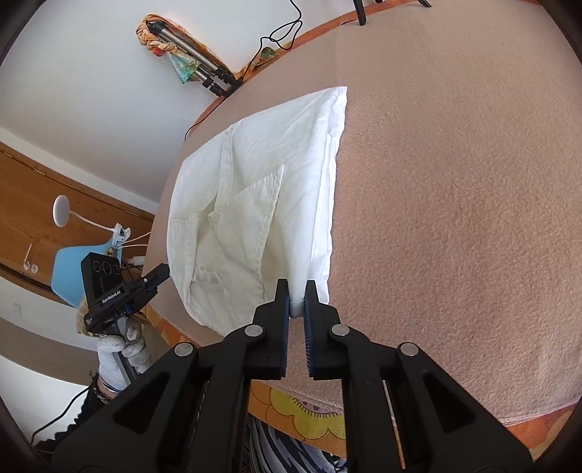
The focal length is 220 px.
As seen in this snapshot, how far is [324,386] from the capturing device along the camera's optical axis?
0.14 metres

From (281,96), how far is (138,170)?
1.08 m

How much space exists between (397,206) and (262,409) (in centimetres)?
22.7

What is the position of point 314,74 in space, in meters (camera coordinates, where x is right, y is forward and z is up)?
(0.034, 0.275, 0.231)

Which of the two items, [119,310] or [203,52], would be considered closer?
[119,310]

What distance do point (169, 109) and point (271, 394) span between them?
837 mm

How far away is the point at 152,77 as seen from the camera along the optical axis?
0.47 metres

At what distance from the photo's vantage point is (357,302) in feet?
0.49

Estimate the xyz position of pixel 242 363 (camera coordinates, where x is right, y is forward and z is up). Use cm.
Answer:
(-1.5, 6.1, -4.3)

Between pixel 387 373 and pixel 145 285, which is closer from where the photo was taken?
pixel 387 373

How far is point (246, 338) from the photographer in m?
0.07

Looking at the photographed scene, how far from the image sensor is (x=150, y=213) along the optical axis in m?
1.64

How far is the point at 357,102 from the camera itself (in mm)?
202

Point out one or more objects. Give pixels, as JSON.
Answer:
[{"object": "folded tripod", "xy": [190, 46]}, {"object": "orange flowered sheet", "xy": [306, 411]}]

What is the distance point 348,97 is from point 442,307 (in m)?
0.22

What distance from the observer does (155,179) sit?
1.11 meters

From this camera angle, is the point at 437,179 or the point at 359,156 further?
the point at 359,156

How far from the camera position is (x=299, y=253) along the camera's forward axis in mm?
131
